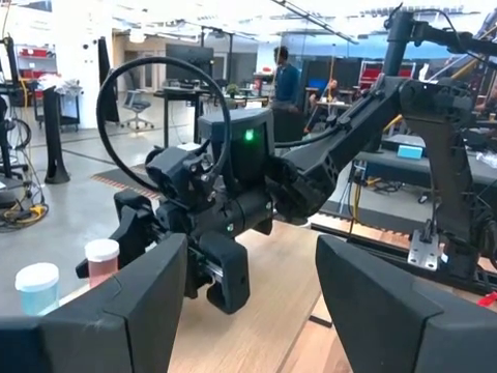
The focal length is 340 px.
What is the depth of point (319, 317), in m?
0.52
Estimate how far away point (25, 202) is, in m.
2.91
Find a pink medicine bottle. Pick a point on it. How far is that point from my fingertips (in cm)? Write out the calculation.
Where the fingertips would meet: pixel (253, 248), depth ≈ 11.0 cm
Pink medicine bottle: pixel (100, 249), depth ≈ 27.8 cm
Forward = object depth − fingertip depth = 27.8 − 11.0 = 16.8 cm
Right of the fingertips ≈ -11.1 cm
Down from the fingertips ≈ 3.0 cm
Total distance = √(forward² + right² + down²) = √(16.8² + (-11.1)² + 3.0²) = 20.4 cm
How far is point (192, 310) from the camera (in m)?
0.52
